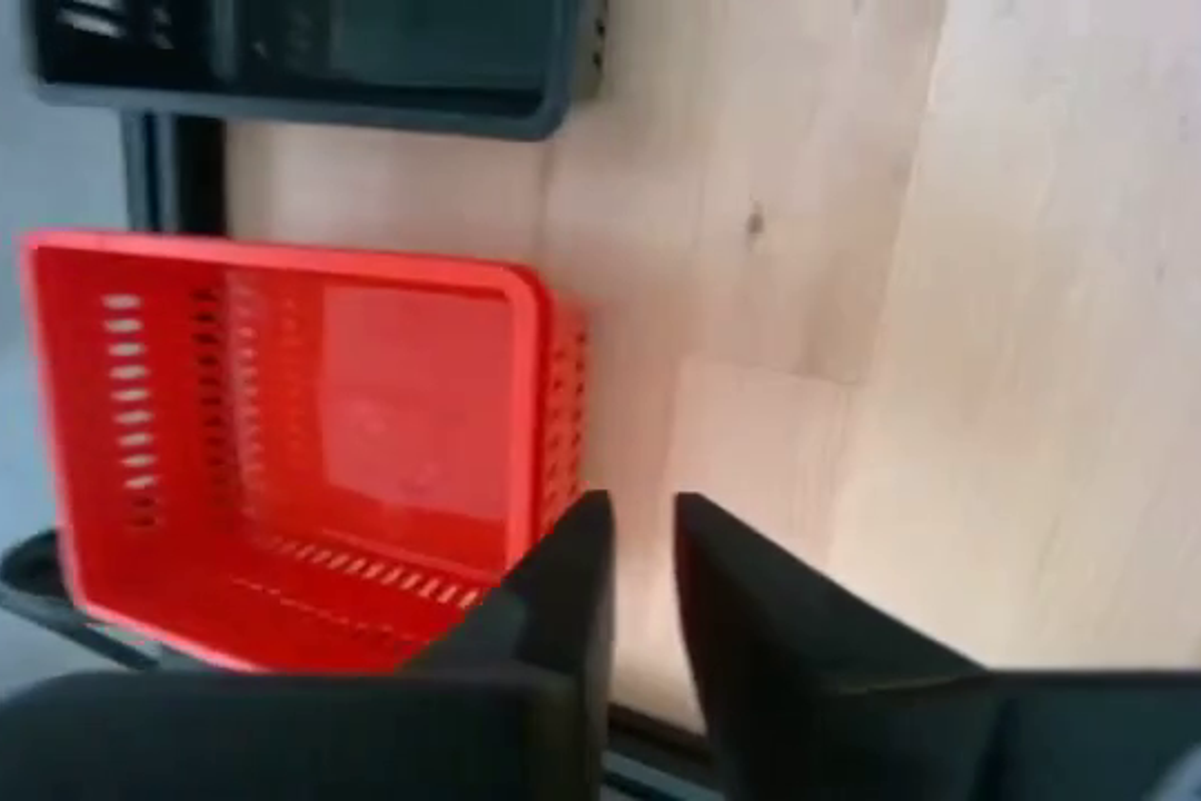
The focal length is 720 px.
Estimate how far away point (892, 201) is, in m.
0.161
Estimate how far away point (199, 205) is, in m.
0.226
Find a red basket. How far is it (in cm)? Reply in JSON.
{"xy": [316, 399], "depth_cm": 23.2}
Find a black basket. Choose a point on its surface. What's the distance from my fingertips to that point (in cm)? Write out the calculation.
Where the fingertips would meet: pixel (644, 534), depth ≈ 11.0 cm
Black basket: pixel (474, 67), depth ≈ 18.8 cm
Forward = object depth − fingertip depth = 18.8 − 11.0 = 7.8 cm
Right of the fingertips ≈ -3.7 cm
Down from the fingertips ≈ -10.8 cm
Total distance = √(forward² + right² + down²) = √(7.8² + (-3.7)² + (-10.8)²) = 13.8 cm
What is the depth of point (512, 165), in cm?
19.4
